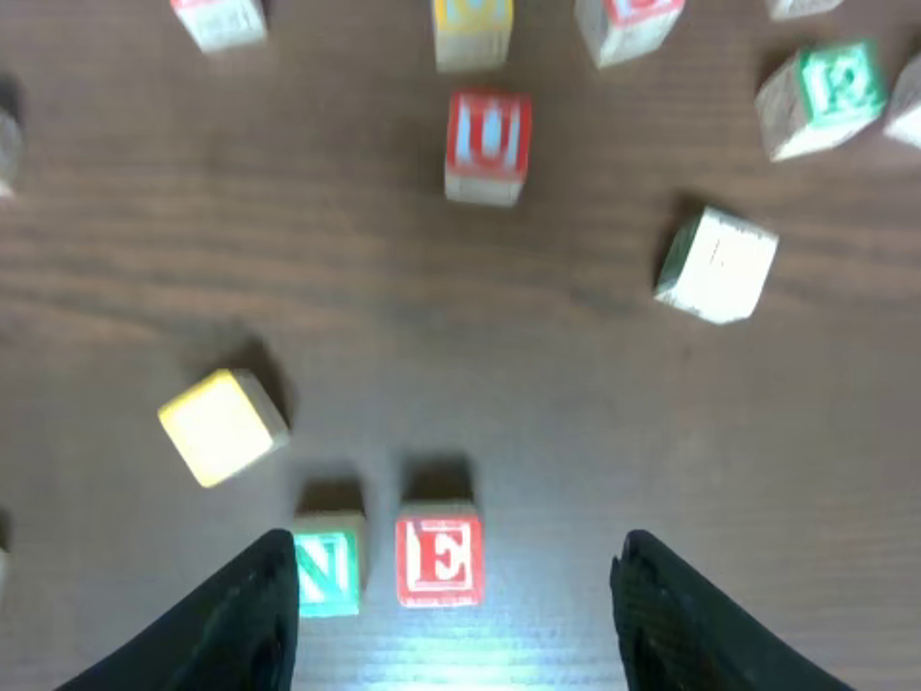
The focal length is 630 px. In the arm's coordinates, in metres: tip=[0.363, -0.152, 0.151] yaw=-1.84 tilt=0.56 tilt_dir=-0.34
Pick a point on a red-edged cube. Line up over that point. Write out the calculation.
Red-edged cube: at (492, 116)
Where the gripper would land: (432, 467)
Error right in the image ≈ 0.020 m
Error up in the image ≈ 0.131 m
Image right, in the arm's axes = (cos(yaw), sin(yaw)) = (cos(-1.84), sin(-1.84)) = (-0.266, -0.964)
Image up, in the arm's axes = (-sin(yaw), cos(yaw)) = (0.964, -0.266)
Move = error right × image right + error up × image up = 0.020 × (-0.266, -0.964) + 0.131 × (0.964, -0.266) = (0.121, -0.054) m
New position = tip + move = (0.363, -0.152) + (0.121, -0.054) = (0.484, -0.206) m
Distance to move = √(0.121² + (-0.054)²) = 0.133 m
Lined up before the move (within 0.02 m)? 0.133 ≥ 0.02, so no
